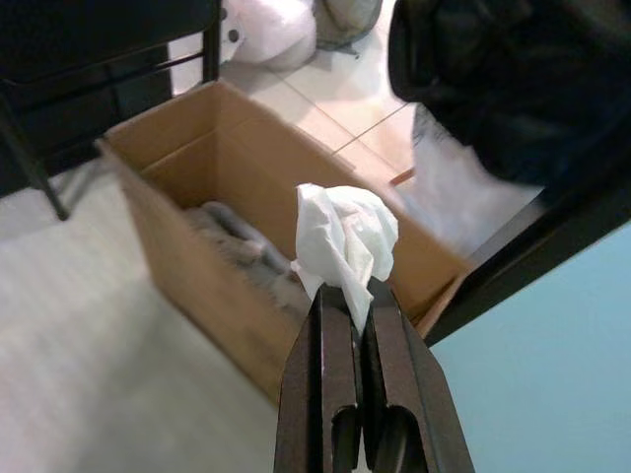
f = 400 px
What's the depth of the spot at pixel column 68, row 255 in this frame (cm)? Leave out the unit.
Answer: 83.3
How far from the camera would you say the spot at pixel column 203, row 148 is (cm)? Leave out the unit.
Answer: 63.1
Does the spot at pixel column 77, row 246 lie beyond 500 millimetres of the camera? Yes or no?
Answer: Yes
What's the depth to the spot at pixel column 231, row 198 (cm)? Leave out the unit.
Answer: 74.6
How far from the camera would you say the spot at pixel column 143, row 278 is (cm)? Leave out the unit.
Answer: 83.5
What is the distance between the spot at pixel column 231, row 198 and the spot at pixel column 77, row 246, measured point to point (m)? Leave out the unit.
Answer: 0.369
